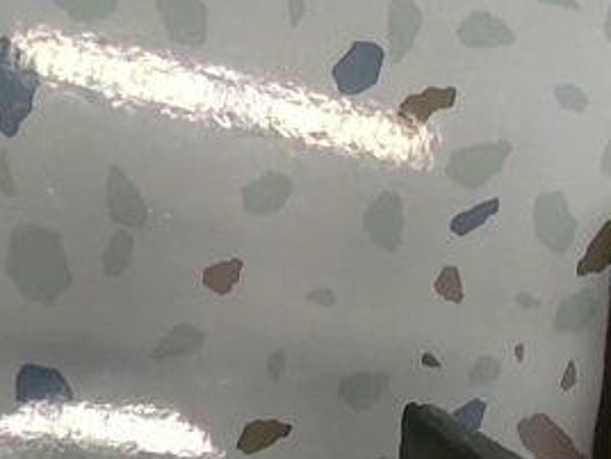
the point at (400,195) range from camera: 9.6 inches
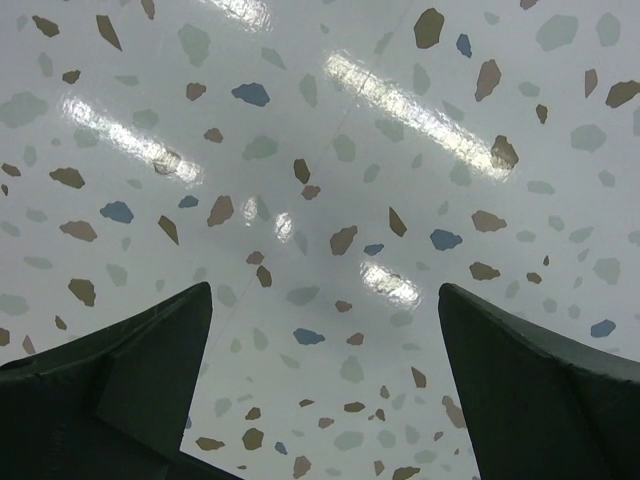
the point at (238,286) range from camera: 9.4 inches
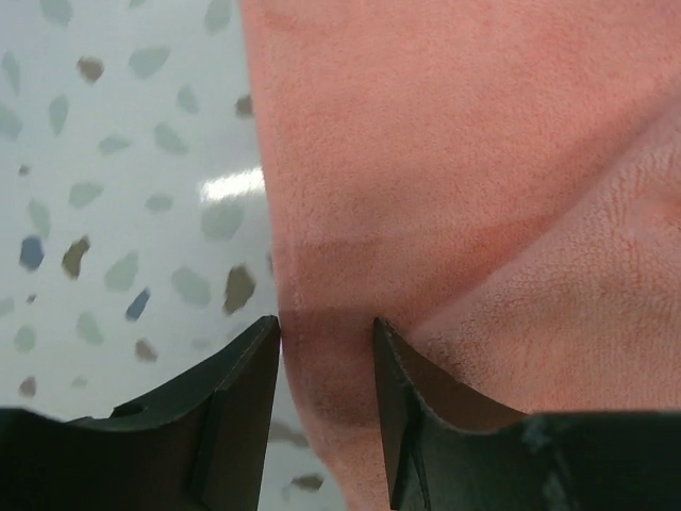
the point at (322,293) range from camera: 5.7 inches
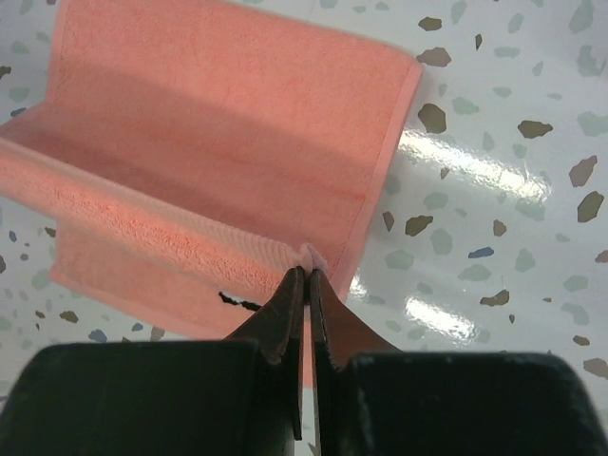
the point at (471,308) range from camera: 10.2 inches
